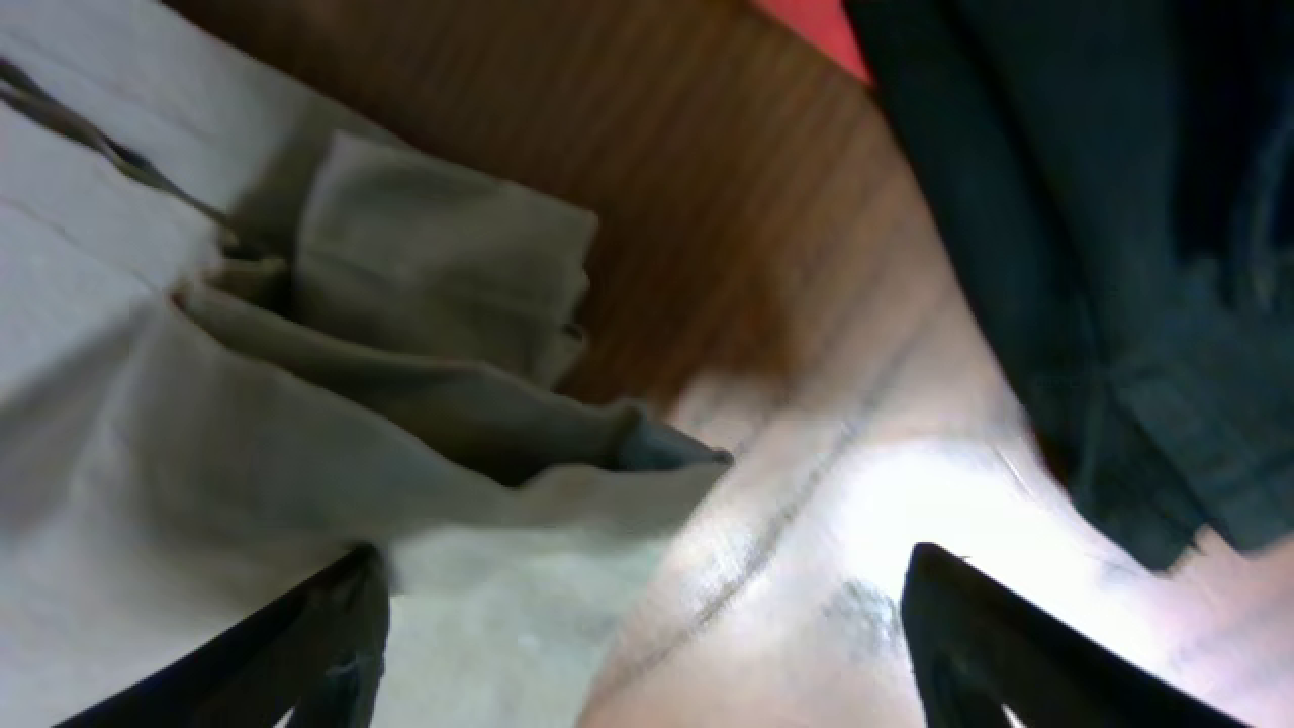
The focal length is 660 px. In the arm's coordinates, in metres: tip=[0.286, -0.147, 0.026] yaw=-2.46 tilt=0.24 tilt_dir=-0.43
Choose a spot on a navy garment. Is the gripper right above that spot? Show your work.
Navy garment: pixel (1094, 112)
Spot straight below the gripper: (643, 581)
Gap right in the image ≈ 0.063 m
Gap up in the image ≈ 0.070 m
Image right, in the arm's axes = (cos(yaw), sin(yaw)) = (cos(-2.46), sin(-2.46)) = (-0.777, -0.630)
Image up, in the arm's axes = (-sin(yaw), cos(yaw)) = (0.630, -0.777)
Move = gap right × image right + gap up × image up = 0.063 × (-0.777, -0.630) + 0.070 × (0.630, -0.777) = (-0.005, -0.094) m
Goal = tip + move = (0.286, -0.147) + (-0.005, -0.094) = (0.281, -0.241) m
Length of the move = √((-0.005)² + (-0.094)²) = 0.094 m
Lined up (within 0.02 m)? 0.094 ≥ 0.02, so no
